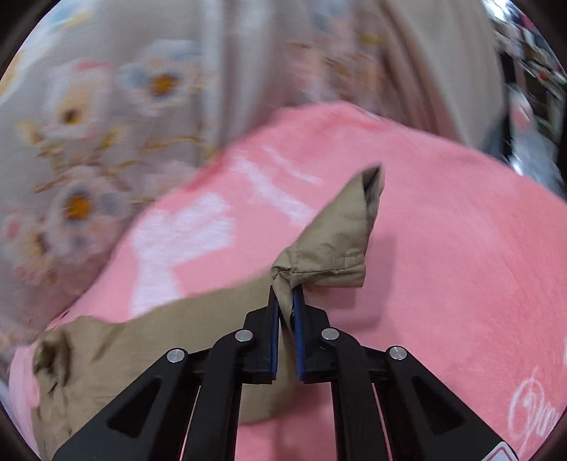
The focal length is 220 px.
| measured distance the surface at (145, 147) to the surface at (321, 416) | 599 millimetres |
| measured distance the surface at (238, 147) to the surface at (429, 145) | 473 millimetres |
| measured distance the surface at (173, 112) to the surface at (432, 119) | 695 millimetres |
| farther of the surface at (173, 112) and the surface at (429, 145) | the surface at (173, 112) |
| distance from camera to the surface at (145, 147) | 430 millimetres |
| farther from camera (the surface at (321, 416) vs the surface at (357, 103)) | the surface at (357, 103) |
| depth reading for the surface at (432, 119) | 451 millimetres |
